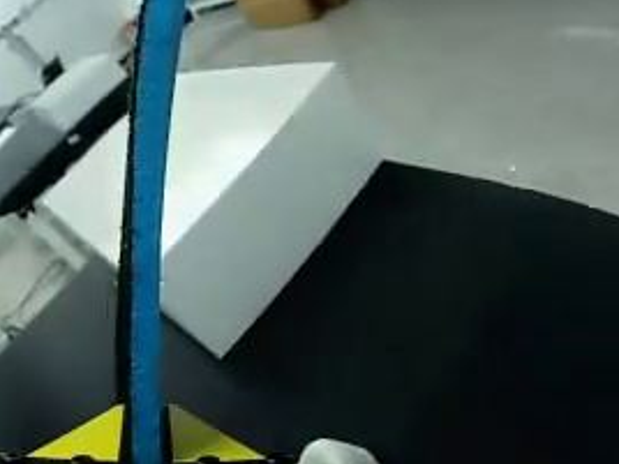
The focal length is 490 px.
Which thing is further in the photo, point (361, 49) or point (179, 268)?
point (361, 49)

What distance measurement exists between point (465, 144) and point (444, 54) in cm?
68.8

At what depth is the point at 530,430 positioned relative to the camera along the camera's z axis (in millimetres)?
316

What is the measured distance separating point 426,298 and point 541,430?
167 mm

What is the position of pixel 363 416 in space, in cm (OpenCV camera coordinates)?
(5.2, 14.9, 38.5)

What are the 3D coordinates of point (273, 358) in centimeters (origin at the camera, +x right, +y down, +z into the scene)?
(-3.1, 12.3, 46.6)

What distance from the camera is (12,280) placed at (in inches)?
105.96

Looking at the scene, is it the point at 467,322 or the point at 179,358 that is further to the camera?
the point at 179,358

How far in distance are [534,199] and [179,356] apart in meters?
0.414

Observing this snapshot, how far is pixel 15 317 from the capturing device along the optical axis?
7.791 ft

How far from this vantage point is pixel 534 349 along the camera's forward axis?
35.8 centimetres

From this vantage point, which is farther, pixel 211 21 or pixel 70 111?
pixel 211 21

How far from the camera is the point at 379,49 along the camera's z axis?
2509mm

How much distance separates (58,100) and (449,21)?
197.6cm

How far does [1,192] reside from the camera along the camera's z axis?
4.523ft

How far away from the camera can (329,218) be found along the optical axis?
55.1 centimetres

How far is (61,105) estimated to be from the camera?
1.456 meters

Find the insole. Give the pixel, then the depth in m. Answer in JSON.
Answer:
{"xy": [151, 107], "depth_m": 0.077}

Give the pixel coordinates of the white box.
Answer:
[215,185]
